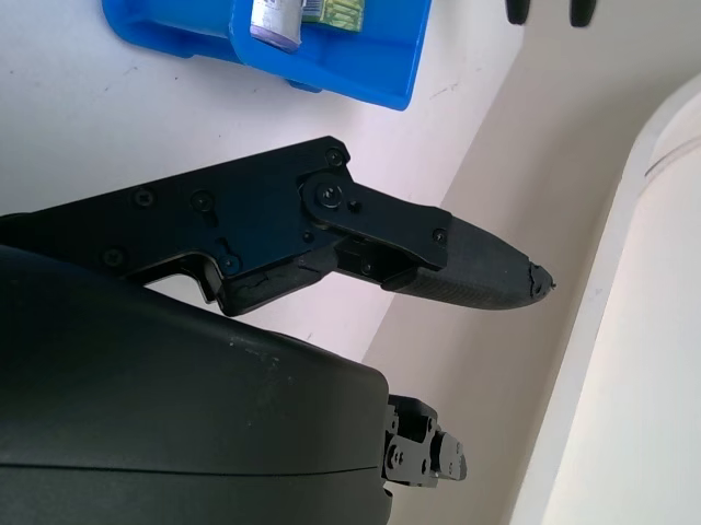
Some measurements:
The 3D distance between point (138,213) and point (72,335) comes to 28 millimeters.
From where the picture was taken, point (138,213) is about 71 millimeters away.
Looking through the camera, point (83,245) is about 67 millimeters away.
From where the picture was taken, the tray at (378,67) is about 272 millimeters away.
